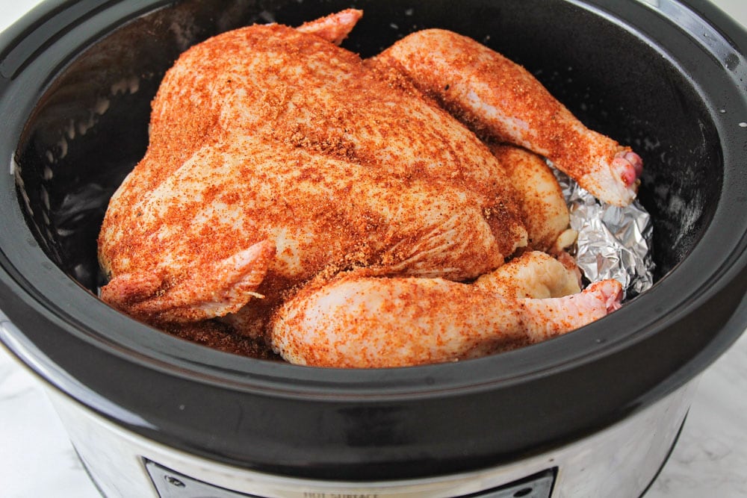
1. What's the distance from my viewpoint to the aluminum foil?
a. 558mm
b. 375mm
a.
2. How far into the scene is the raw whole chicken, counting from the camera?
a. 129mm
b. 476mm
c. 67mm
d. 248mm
b.
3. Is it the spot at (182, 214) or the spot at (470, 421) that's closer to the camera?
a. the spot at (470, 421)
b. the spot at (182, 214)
a.
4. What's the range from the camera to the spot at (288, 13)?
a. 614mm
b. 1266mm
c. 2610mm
a.
